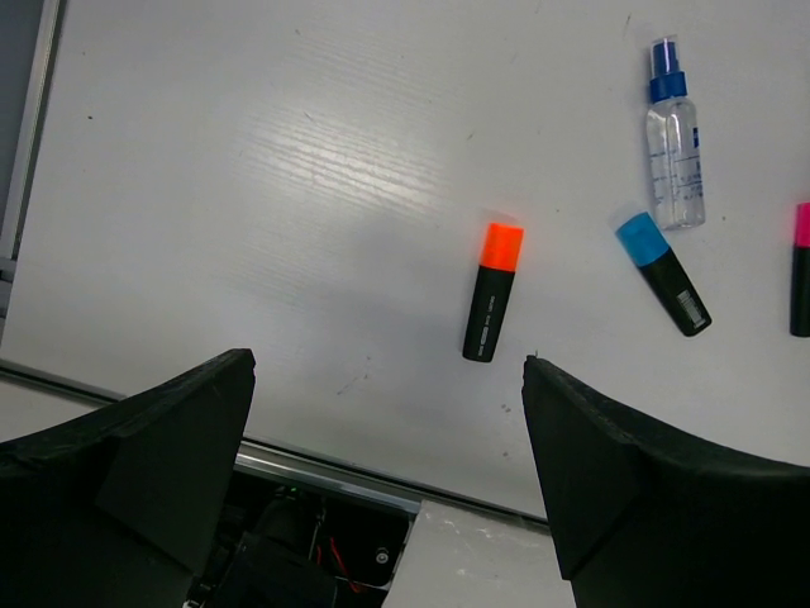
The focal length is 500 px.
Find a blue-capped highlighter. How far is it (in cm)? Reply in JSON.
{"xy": [665, 274], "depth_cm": 37.2}
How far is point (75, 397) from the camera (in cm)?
38.6
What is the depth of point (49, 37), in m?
0.340
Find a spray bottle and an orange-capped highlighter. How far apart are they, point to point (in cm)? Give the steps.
Spray bottle: pixel (673, 152), depth ≈ 34.5 cm
Orange-capped highlighter: pixel (490, 295), depth ≈ 37.1 cm
Offset in the image plane ≈ 16.0 cm
Depth offset = 37.1 - 34.5 = 2.6 cm
Distance = √(offset in the image plane² + depth offset²) = √(16.0² + 2.6²) = 16.2 cm
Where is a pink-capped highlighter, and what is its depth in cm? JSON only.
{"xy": [800, 271], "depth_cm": 38.2}
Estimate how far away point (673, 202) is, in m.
0.353
